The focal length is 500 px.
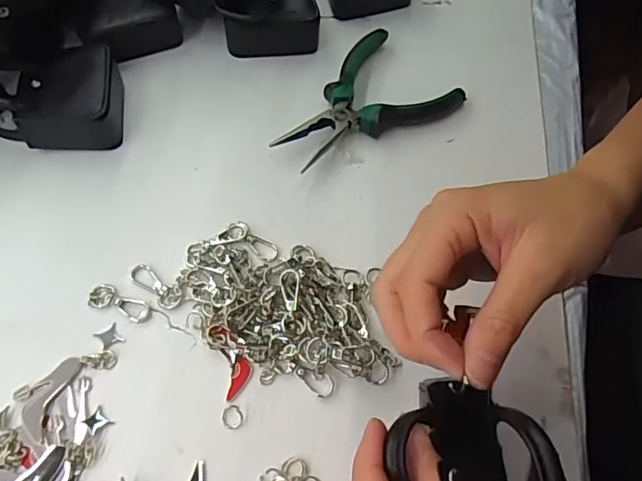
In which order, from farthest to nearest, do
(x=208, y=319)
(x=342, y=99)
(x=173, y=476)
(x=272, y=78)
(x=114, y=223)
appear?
(x=272, y=78) → (x=342, y=99) → (x=114, y=223) → (x=208, y=319) → (x=173, y=476)

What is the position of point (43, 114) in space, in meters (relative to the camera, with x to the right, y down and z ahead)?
(-0.191, -0.087, 0.344)

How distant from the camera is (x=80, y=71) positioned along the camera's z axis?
1.178 feet

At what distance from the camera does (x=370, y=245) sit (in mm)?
343

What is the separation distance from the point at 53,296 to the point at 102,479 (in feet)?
0.377

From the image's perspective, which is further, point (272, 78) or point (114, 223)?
point (272, 78)

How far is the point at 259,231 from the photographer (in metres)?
0.344

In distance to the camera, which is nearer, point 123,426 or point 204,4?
point 123,426

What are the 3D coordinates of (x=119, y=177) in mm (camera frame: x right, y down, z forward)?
(-146, -46, 363)

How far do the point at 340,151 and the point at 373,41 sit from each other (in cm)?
11.5

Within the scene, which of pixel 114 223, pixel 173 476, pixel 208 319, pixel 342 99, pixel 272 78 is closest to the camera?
pixel 173 476

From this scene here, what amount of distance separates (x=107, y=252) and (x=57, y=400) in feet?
0.315

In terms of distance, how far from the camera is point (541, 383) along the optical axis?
307 millimetres

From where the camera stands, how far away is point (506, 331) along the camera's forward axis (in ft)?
0.666

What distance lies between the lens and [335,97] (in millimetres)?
386

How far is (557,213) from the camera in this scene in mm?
216

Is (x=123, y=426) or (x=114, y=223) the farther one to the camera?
(x=114, y=223)

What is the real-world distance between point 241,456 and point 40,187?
22.8 cm

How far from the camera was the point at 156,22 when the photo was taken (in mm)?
399

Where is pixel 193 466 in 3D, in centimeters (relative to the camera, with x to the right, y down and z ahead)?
(-6.9, 12.3, 27.2)

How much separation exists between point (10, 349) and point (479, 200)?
0.909 ft

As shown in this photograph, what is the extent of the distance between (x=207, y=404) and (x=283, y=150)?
18.9 cm

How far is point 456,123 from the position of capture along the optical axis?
1.311ft
